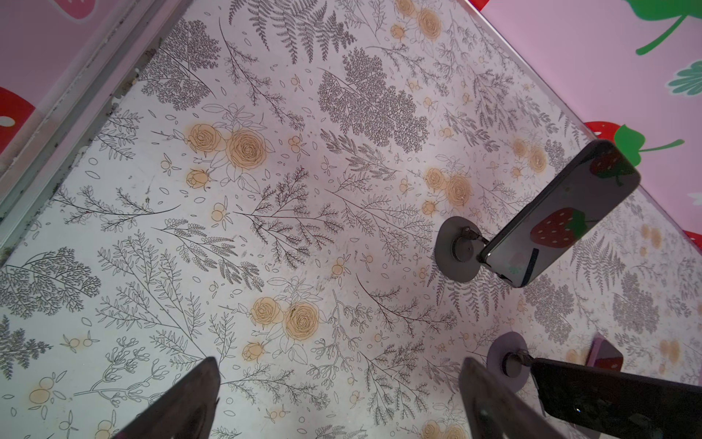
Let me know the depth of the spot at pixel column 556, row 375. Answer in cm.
27.7 cm
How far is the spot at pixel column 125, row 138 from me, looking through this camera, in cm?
22.3 cm
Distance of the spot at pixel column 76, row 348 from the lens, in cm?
20.6 cm
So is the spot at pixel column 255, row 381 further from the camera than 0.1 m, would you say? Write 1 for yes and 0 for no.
1
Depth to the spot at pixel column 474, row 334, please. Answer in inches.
13.1 in
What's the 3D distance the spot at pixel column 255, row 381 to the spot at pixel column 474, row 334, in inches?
11.1 in
